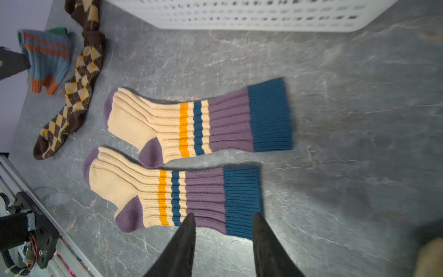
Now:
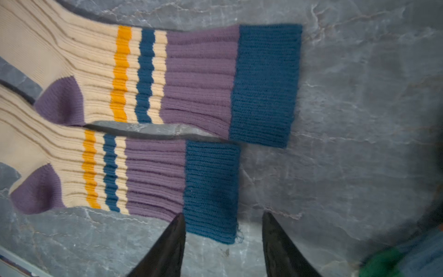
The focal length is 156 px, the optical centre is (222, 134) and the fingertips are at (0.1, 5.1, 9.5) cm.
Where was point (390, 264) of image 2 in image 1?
out of view
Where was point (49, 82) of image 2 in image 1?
[143, 143]
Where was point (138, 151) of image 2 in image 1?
[193, 179]
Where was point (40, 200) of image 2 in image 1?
[131, 221]
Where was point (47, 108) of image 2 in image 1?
[144, 158]
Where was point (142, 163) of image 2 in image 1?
[196, 187]
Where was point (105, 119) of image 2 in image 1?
[176, 157]
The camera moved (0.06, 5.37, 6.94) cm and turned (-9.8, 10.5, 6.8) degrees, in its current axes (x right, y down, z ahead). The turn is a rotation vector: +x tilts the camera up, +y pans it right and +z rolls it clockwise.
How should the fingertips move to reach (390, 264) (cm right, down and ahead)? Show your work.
Match in image 1: out of view, so can't triangulate
Depth ≈ 9.7 cm
Right of the camera ≈ 10.5 cm
Down from the camera ≈ 7.6 cm
From the fingertips = (right, down, depth) - fingertips = (10.5, 7.6, 9.7) - (0.1, 5.1, 9.5) = (10.4, 2.5, 0.2) cm
Would closing now pinch that exact spot? no
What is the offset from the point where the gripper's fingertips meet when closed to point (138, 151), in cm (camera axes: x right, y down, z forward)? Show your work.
Match in image 1: (193, 179)
Lens distortion: small, but non-square pixels can throw off triangulation
Depth ≈ 13.1 cm
Right of the camera = (x - centre x) × depth / focal length = (138 - 222) × 13.1 / 156 = -7.1 cm
Down from the camera = (y - centre y) × depth / focal length = (151 - 134) × 13.1 / 156 = 1.4 cm
From the fingertips = (right, down, depth) - fingertips = (-7.1, 1.4, 13.1) - (0.1, 5.1, 9.5) = (-7.2, -3.7, 3.6) cm
Would closing now pinch that exact spot? no
